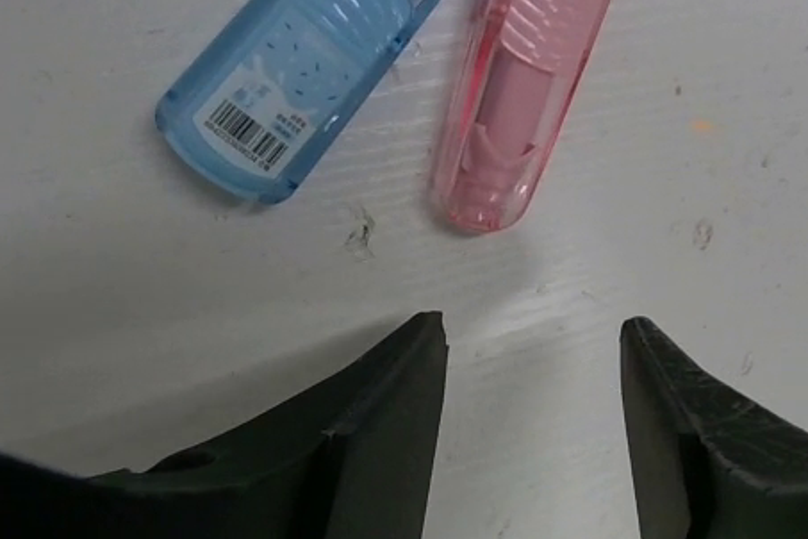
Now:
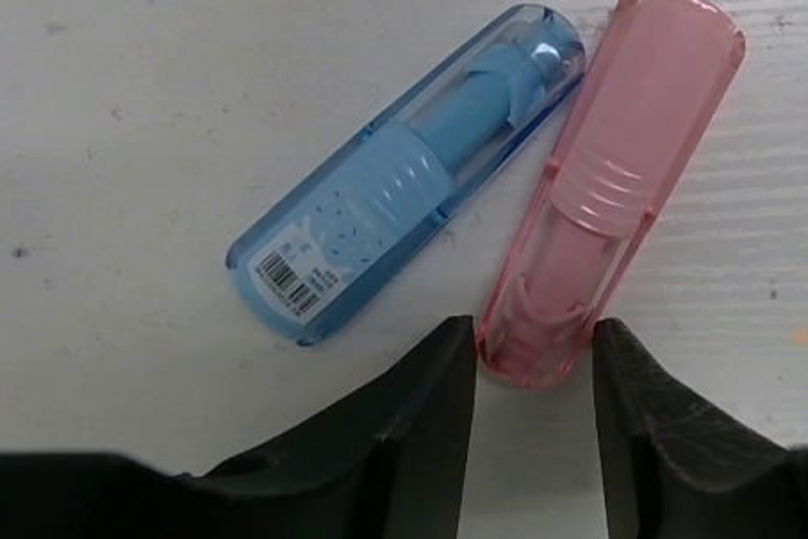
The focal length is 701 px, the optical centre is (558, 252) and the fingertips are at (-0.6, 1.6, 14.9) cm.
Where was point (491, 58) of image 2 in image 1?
out of view
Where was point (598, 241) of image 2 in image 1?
[545, 78]
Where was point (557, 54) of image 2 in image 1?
out of view
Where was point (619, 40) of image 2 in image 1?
out of view
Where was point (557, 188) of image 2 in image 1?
[506, 28]
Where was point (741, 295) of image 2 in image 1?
[654, 95]
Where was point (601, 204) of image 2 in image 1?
[546, 41]
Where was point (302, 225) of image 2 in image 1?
[253, 66]
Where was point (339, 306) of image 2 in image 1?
[306, 152]
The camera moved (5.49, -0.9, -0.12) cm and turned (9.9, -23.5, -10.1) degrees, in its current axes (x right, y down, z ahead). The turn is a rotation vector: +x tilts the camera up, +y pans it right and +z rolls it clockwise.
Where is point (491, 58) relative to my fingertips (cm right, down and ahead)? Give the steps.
Match in image 1: out of view, so can't triangulate
Estimated depth ≈ 13.5 cm
Right of the camera = (x - centre x) × depth / focal length = (491 - 558) × 13.5 / 701 = -1.3 cm
Down from the camera = (y - centre y) × depth / focal length = (58 - 252) × 13.5 / 701 = -3.7 cm
Offset = (right, down, depth) - fingertips = (-1.3, -3.7, 13.5) - (-0.6, 1.6, 14.9) = (-0.7, -5.3, -1.4) cm
Between the fingers? no
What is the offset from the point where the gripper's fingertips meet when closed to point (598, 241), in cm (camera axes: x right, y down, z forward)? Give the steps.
Match in image 1: (545, 78)
Lens distortion: small
With the camera's turn undone = (545, 78) rotated by (-9.9, 23.5, 10.1) degrees = (866, 221)
Disparity in x = 866 - 598 = 268 px
Pixels from centre = 866 - 558 = 308 px
Depth = (focal length × move right - pixels from centre × move ahead) / disparity = (701 × 5.49 - 308 × (-0.12)) / 268 = (3848.49 - (-36.96)) / 268 = 3885.45 / 268 = 14.5 cm
Right of the camera = (x - centre x) × depth / focal length = (598 - 558) × 14.5 / 701 = 0.8 cm
Down from the camera = (y - centre y) × depth / focal length = (241 - 252) × 14.5 / 701 = -0.2 cm
Offset = (right, down, depth) - fingertips = (0.8, -0.2, 14.5) - (-0.6, 1.6, 14.9) = (1.4, -1.8, -0.4) cm
Between the fingers? maybe
